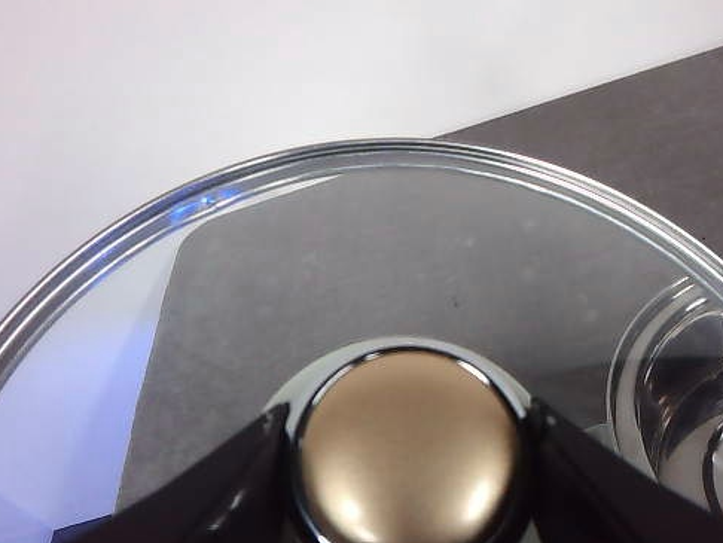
Point (540,326) is how far from the camera? [m] A rough figure will do. Answer: The distance from the camera to point (540,326) comes out to 0.58 m.
Point (211,299) closer than 0.42 m to the lens? (Y/N) Answer: N
Of point (55,255) and point (668,12), is the latter farther from the camera? (Y/N) Answer: N
Can you tell if point (133,490) is more than 1.4 m away from the camera? (Y/N) Answer: N
How far away does point (551,322) sit from the point where this was shot? [m] A rough figure will do. Answer: From the look of it, point (551,322) is 0.58 m from the camera.
